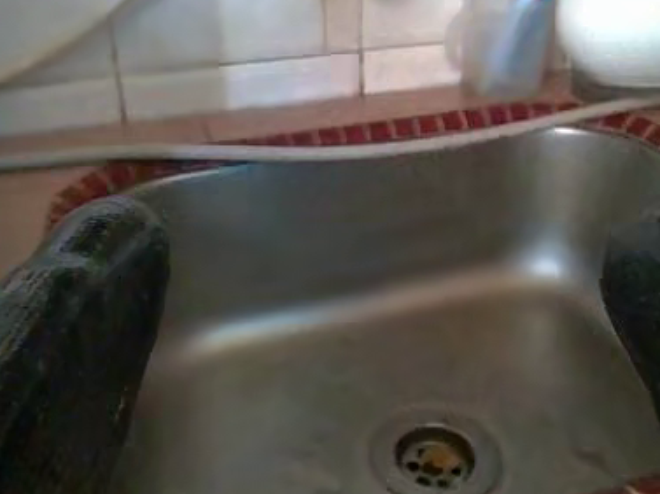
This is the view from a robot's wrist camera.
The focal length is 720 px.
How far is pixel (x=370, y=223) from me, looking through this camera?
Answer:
52.0 centimetres.
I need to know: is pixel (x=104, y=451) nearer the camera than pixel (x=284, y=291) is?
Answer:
Yes.
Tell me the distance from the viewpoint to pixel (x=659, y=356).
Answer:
8.8 centimetres.
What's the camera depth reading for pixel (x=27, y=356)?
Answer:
6.5 centimetres.
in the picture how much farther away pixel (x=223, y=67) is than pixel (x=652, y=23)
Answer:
29.6 centimetres.
